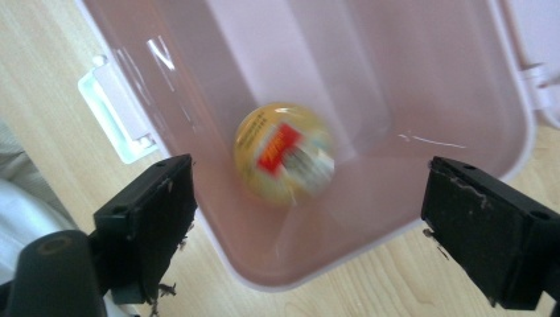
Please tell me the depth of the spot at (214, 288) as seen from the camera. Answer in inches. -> roughly 10.7 in
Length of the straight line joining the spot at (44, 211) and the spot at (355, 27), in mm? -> roughly 342 mm
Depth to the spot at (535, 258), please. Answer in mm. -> roughly 63 mm
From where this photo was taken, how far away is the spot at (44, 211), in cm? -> roughly 28.3 cm
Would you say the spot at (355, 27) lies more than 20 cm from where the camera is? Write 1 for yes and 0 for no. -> 1
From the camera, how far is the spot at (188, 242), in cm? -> roughly 26.1 cm
